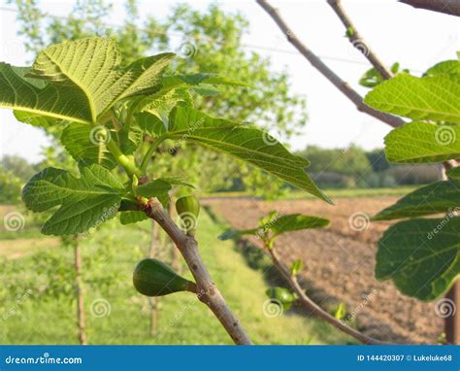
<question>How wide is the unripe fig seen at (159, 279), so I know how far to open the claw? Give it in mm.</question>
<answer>I'd say 20 mm.</answer>
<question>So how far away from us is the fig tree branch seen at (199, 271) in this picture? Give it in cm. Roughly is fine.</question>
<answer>It's roughly 51 cm from the lens.</answer>
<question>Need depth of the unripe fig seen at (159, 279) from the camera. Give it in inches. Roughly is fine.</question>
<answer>I'd say 21 in.</answer>
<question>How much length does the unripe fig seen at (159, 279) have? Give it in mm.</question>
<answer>Approximately 38 mm.</answer>
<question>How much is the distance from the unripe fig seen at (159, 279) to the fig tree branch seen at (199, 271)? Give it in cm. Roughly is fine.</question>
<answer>I get 4 cm.</answer>
